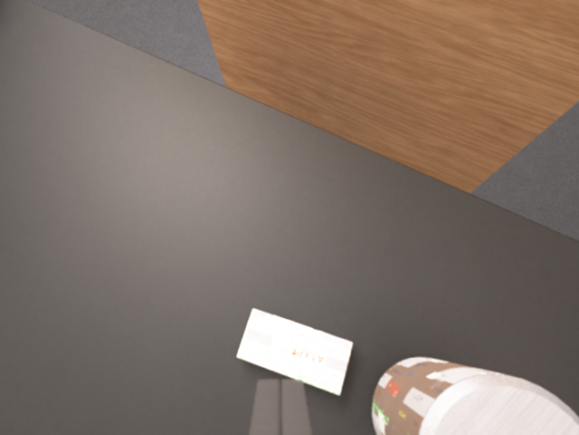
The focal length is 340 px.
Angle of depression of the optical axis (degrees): 72
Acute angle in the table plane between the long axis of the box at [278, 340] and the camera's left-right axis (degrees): 18
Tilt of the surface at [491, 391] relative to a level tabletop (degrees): 2
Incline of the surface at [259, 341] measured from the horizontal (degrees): 0
